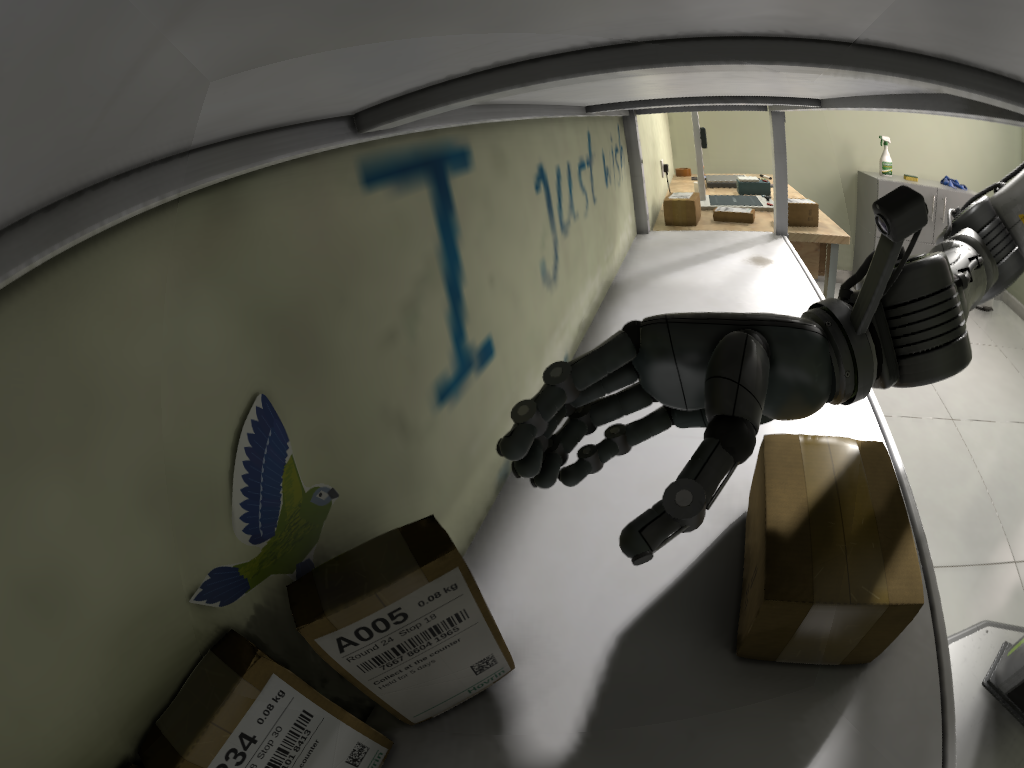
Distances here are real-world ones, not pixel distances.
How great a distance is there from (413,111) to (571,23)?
103 millimetres

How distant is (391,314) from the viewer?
26.5cm

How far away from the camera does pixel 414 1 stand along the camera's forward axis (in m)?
0.063

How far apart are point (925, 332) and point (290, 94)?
0.323m

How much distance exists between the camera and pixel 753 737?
18.1 centimetres

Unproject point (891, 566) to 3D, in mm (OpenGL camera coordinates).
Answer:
(216, -104, -174)

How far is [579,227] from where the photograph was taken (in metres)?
0.622

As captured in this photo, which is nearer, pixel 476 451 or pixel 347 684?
pixel 347 684

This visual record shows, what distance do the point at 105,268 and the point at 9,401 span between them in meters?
0.059

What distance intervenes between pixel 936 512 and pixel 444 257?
5.816 ft

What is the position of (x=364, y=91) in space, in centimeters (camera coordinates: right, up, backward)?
(-5.8, 11.5, -14.2)

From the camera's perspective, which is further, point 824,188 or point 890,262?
point 824,188

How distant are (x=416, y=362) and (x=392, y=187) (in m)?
0.115

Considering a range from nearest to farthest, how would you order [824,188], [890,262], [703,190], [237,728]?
[237,728] < [890,262] < [703,190] < [824,188]

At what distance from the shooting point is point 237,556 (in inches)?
6.57

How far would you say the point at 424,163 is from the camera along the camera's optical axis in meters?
0.280

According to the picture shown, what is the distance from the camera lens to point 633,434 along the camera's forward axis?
0.965 feet

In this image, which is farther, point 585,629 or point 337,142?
point 585,629

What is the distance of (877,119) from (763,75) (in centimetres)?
320.2

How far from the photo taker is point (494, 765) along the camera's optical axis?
0.668ft

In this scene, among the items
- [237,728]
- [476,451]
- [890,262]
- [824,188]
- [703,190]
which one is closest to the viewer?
[237,728]

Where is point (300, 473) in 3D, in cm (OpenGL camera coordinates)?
(-10.6, -4.5, -20.4)

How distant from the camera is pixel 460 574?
19.3cm
